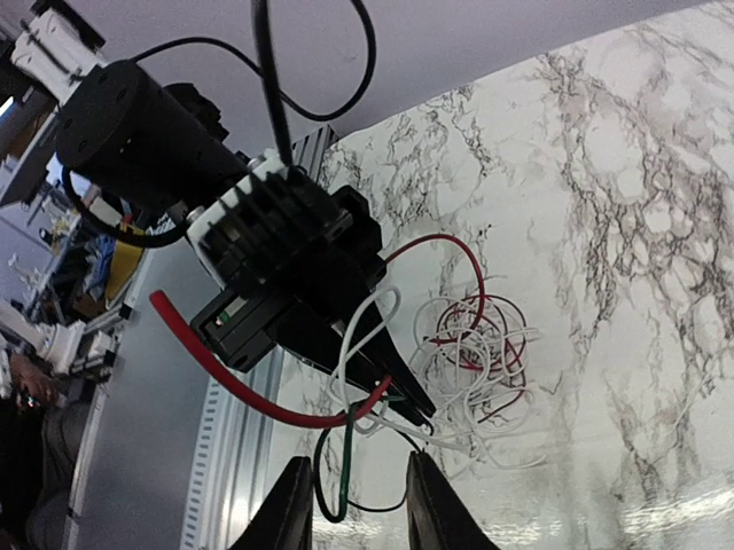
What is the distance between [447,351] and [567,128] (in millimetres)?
245

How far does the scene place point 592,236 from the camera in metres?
0.269

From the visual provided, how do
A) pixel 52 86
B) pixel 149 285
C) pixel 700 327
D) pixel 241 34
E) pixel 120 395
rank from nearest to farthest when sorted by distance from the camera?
pixel 700 327
pixel 52 86
pixel 241 34
pixel 120 395
pixel 149 285

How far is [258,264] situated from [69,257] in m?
3.385

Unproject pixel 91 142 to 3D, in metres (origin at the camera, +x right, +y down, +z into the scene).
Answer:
(-0.110, -0.054, 0.132)

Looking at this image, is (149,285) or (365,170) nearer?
(365,170)

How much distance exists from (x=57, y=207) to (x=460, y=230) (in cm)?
331.8

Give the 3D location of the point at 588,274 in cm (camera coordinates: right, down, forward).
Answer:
(16.9, 0.2, 25.6)

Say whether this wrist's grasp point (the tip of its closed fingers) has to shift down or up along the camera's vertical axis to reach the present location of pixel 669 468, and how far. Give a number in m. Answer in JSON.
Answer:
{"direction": "down", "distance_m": 0.062}

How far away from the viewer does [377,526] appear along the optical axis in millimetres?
248

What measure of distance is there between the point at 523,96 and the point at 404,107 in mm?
220

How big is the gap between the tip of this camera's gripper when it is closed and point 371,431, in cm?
19.8

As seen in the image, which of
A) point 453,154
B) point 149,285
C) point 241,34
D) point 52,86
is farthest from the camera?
point 149,285

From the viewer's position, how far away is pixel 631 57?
1.059 feet

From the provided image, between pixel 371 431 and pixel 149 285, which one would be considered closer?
pixel 371 431

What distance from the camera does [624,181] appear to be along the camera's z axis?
27.1 centimetres

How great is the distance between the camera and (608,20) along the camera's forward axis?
39.3 centimetres

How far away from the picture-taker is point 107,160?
5.33 inches

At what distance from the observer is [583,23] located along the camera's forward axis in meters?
0.410

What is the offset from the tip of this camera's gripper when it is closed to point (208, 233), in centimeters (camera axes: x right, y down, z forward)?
(-4.0, -6.2, 0.4)

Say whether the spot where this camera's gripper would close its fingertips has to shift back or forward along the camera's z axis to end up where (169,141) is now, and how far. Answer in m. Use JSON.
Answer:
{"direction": "forward", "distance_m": 0.060}

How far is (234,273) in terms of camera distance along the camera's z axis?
0.097m

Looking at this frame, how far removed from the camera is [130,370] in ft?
2.012

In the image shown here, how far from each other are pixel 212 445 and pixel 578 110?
1.733 ft

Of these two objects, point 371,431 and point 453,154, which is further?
point 453,154

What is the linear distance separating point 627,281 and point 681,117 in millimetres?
183

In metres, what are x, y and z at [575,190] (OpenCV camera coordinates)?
(0.184, -0.069, 0.296)
